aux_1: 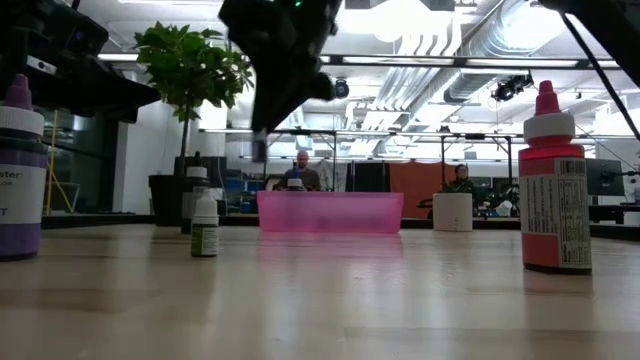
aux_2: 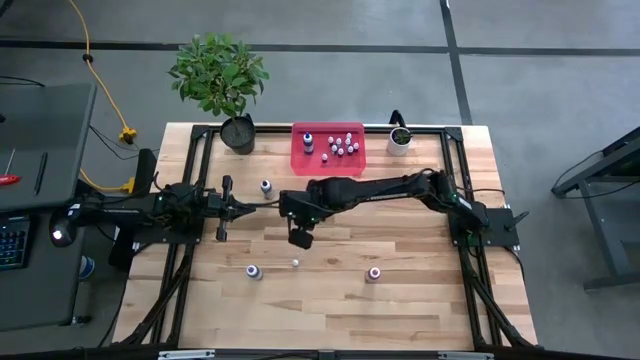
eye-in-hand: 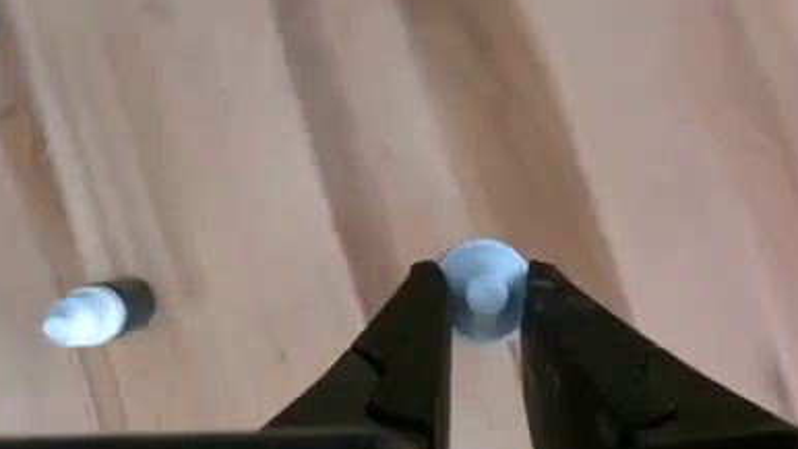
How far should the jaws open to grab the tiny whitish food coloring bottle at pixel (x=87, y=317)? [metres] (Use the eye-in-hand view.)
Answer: 0.017 meters
